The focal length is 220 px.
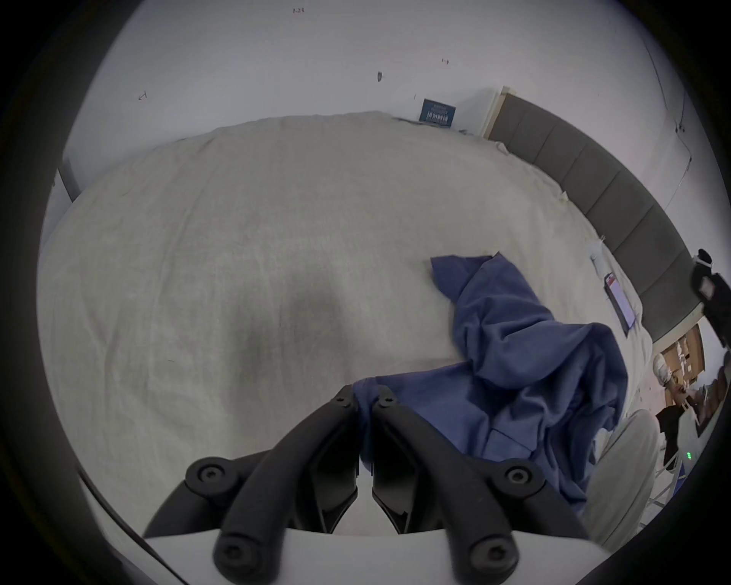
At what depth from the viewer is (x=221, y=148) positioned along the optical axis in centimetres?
36.9

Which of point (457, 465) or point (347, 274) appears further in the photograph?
point (347, 274)

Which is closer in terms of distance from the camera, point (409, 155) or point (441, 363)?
point (441, 363)

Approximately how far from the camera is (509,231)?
31.5 cm

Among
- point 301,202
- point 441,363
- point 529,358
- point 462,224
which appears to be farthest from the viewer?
point 462,224

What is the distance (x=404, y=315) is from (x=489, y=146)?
35.76 inches

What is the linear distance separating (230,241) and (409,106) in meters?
0.967

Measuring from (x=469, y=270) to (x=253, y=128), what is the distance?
70.4 cm

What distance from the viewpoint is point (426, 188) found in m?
0.333

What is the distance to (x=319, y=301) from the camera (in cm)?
19.4

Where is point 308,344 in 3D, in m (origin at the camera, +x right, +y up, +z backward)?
(-0.048, -0.043, -0.173)

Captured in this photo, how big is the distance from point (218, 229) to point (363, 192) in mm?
204

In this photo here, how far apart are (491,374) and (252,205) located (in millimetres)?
334

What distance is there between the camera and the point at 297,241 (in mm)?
226

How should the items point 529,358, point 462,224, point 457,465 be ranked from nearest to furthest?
point 457,465 < point 529,358 < point 462,224

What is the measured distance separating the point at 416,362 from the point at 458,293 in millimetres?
90

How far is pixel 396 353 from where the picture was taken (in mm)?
182

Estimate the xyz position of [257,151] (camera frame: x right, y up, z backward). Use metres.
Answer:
(-0.228, 0.299, -0.354)

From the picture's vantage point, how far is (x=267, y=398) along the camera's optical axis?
0.144 metres

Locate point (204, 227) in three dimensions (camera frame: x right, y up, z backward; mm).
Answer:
(-205, 84, -216)

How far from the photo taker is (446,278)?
0.225m

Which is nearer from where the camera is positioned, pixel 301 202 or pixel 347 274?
pixel 347 274

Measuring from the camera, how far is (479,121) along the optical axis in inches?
30.77
